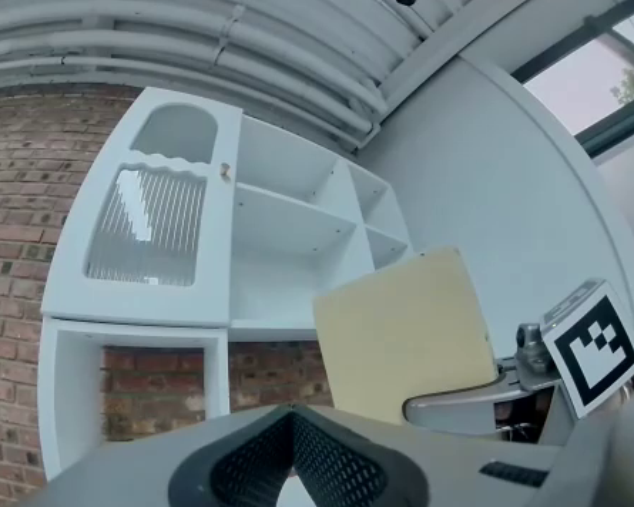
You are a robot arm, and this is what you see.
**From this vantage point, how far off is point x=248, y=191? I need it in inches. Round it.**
20 in

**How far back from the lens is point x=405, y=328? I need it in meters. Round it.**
0.18 m

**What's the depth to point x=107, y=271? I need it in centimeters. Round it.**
24 cm

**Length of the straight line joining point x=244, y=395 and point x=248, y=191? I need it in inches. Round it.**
23 in

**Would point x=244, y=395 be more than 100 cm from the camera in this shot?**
nope

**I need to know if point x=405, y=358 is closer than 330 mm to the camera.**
yep

